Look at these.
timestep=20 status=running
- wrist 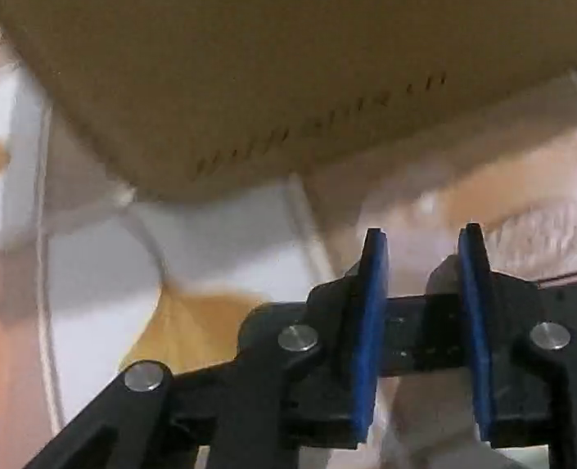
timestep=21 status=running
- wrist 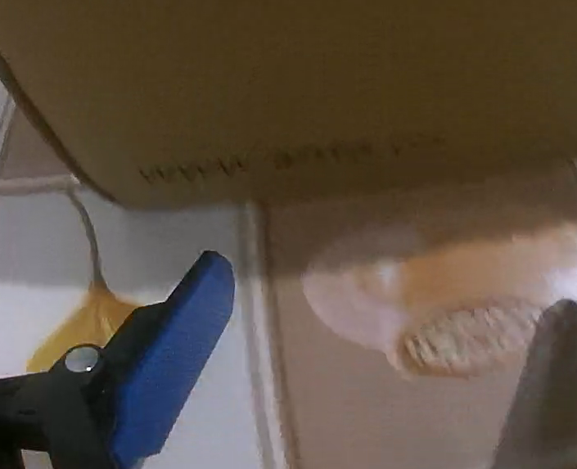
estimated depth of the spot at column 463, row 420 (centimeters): 11.3
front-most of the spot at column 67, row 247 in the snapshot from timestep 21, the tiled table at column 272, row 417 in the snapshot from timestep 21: tiled table at column 272, row 417 in the snapshot from timestep 21
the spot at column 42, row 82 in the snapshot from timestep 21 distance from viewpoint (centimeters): 9.4
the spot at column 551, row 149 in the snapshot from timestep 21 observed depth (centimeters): 12.7
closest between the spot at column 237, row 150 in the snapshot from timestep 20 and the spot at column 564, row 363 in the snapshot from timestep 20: spot at column 564, row 363 in the snapshot from timestep 20
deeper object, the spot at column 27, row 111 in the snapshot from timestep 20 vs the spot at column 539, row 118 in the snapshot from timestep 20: spot at column 27, row 111 in the snapshot from timestep 20
